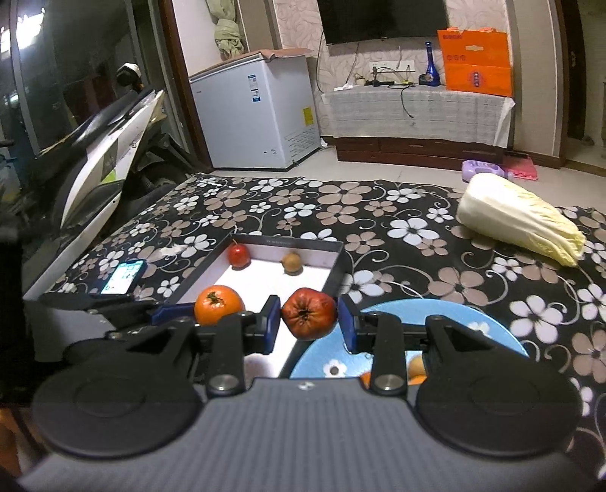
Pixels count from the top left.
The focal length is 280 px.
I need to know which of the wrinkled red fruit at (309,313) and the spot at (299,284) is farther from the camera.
The spot at (299,284).
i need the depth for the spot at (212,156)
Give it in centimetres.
228.7 cm.
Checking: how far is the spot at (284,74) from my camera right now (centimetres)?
175.1 cm.
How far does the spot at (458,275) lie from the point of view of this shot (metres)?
0.304 m.
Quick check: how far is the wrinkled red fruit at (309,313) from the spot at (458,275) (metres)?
0.251 m.
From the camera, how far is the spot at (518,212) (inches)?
11.3 in.
